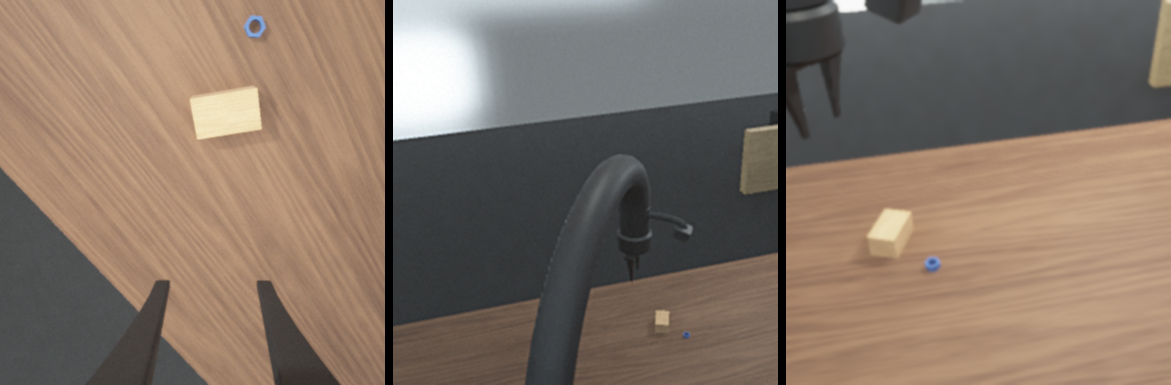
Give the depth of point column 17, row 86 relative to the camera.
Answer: Approximately 228 mm.
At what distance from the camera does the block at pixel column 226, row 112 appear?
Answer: Approximately 201 mm.
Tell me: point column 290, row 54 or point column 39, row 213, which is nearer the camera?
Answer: Point column 290, row 54.
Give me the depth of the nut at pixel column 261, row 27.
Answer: Approximately 191 mm.
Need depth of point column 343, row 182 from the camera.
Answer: Approximately 240 mm.
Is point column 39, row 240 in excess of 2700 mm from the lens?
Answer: No.
